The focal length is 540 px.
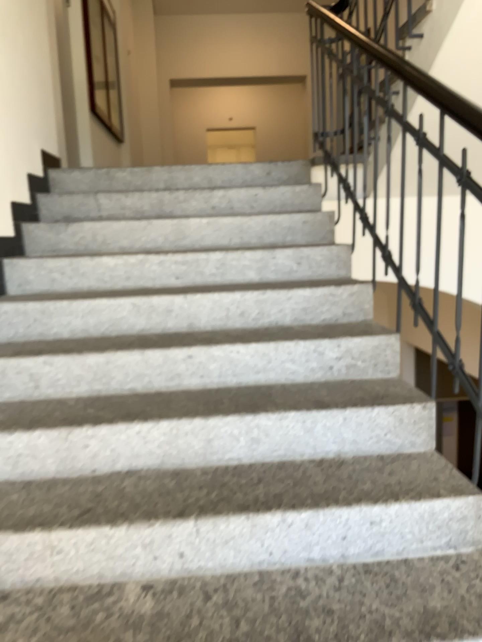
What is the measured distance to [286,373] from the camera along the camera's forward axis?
1.96 meters

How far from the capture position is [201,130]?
8.26 feet

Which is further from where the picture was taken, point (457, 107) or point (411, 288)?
point (457, 107)

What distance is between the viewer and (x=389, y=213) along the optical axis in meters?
2.09

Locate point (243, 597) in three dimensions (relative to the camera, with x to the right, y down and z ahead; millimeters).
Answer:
(9, 682, 1301)

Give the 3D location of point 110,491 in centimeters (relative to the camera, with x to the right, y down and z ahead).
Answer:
(-37, 50, 152)

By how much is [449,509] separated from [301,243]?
1209 mm

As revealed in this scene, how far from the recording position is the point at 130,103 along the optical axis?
2.71m

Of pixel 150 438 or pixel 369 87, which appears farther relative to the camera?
pixel 369 87

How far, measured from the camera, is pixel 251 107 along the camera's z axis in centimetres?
274

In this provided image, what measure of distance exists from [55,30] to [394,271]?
109 inches

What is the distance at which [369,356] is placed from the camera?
75.9 inches

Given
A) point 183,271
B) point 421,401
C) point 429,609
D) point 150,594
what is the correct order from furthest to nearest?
point 183,271, point 421,401, point 150,594, point 429,609

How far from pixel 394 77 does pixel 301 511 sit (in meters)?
1.64

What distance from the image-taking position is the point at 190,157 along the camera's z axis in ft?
7.67

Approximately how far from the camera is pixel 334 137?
2727 mm

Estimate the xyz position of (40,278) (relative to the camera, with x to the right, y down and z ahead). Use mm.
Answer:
(-757, -135, 2047)

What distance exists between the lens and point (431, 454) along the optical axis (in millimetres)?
1590

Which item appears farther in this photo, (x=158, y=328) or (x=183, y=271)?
(x=183, y=271)

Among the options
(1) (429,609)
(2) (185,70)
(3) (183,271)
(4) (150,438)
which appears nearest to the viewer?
(1) (429,609)

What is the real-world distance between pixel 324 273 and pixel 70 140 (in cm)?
179

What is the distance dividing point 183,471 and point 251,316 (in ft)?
1.91

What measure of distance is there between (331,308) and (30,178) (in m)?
1.22
